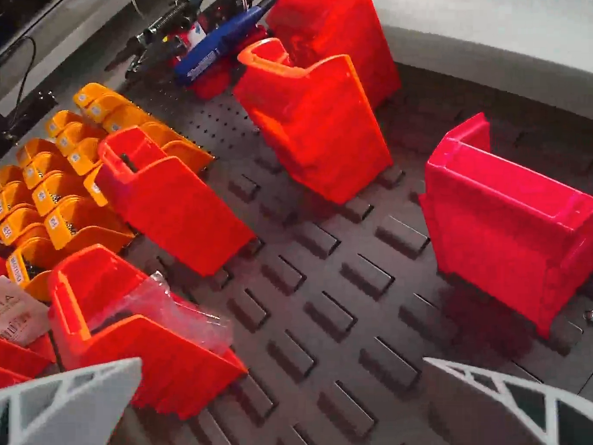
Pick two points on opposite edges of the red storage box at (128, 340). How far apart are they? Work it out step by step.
True size ≈ 17.5 cm
Edge pixels: (51, 272), (202, 407)
Size in the image = √((202 − 51)² + (407 − 272)²) = 203 px
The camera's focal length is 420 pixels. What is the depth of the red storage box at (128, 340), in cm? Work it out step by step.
Depth = focal length × true size / size in the image = 420 × 17.5 / 203 = 36.2 cm
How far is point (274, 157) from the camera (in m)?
0.540
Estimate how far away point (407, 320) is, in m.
0.353
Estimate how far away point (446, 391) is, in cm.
9.8
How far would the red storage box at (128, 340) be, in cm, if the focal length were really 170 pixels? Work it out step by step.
Depth = focal length × true size / size in the image = 170 × 17.5 / 203 = 14.7 cm
